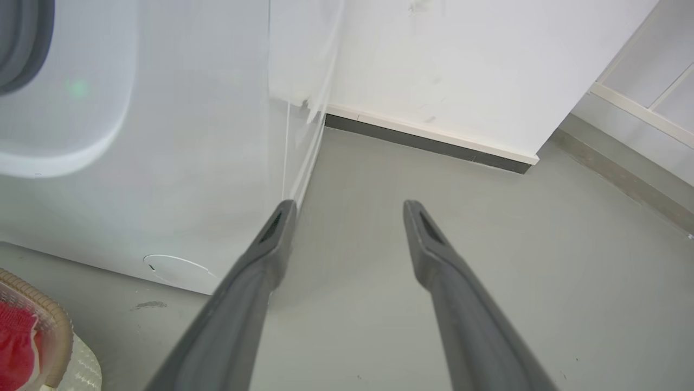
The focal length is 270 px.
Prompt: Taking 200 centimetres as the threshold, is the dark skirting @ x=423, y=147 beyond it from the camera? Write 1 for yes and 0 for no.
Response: 0

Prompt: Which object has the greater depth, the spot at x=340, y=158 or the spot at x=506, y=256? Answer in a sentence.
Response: Given the spot at x=340, y=158 and the spot at x=506, y=256, the farther one from the lens is the spot at x=340, y=158.

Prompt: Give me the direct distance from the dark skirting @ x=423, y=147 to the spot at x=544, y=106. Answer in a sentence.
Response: The 3D distance between the dark skirting @ x=423, y=147 and the spot at x=544, y=106 comes to 34.9 centimetres.

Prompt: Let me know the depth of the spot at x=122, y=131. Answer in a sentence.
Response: Relative to the camera, the spot at x=122, y=131 sits at a depth of 19.6 centimetres.

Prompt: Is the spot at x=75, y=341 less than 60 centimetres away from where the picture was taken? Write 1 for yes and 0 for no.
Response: 1

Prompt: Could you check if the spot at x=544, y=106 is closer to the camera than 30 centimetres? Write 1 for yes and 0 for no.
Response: 0

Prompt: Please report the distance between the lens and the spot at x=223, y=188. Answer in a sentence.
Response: The spot at x=223, y=188 appears at a camera distance of 23.0 centimetres.

